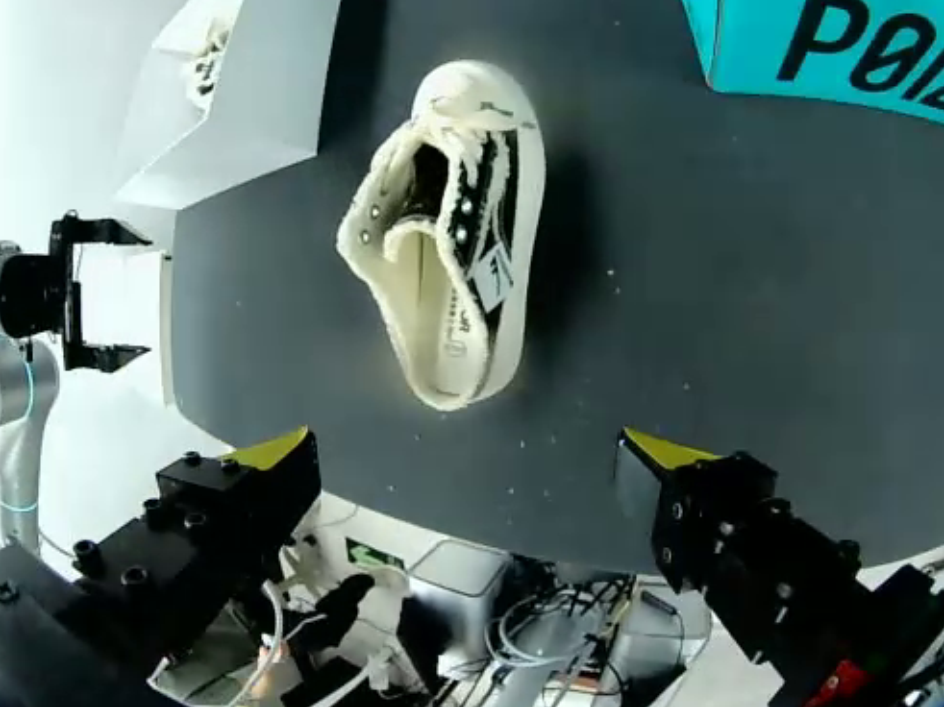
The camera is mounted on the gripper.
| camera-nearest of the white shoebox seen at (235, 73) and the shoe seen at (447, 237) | The shoe. |
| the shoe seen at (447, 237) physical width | 128 mm. |
